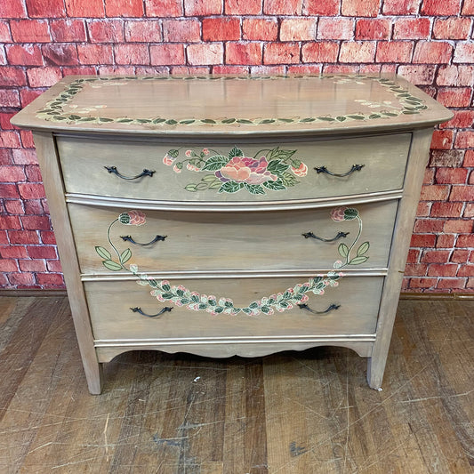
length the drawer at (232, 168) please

0.80 m

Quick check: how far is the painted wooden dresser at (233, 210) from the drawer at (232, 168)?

0.10 m

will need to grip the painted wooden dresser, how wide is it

0.91 m

